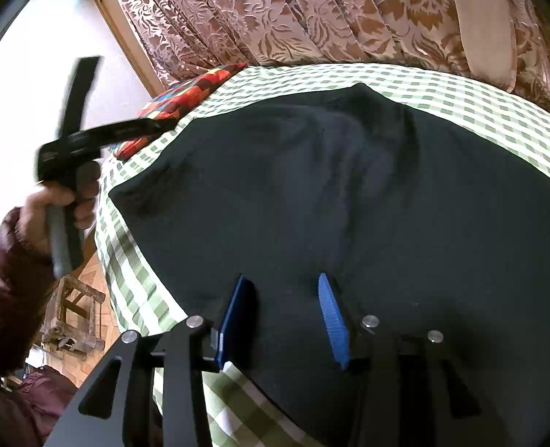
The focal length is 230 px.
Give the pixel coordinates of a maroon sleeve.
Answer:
[14,273]

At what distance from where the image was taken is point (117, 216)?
27.8 cm

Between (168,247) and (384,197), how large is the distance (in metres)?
0.162

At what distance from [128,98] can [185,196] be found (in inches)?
67.41

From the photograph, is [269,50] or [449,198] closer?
[449,198]

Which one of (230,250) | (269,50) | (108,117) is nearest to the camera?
(230,250)

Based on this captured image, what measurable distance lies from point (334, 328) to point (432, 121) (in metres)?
0.155

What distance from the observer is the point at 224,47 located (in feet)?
1.712

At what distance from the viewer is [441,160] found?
4.35 inches

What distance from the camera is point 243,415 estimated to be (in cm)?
8.1

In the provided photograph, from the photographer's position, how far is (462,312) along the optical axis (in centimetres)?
7.6

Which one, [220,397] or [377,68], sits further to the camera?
[377,68]

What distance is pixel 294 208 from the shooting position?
15.0cm

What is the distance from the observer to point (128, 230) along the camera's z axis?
0.781ft

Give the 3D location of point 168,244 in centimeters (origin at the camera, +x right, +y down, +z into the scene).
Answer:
(-8.7, 1.7, 16.8)

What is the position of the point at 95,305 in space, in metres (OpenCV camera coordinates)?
(-1.141, 0.515, 1.009)

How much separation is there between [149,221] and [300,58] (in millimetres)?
500

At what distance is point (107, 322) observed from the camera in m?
0.917
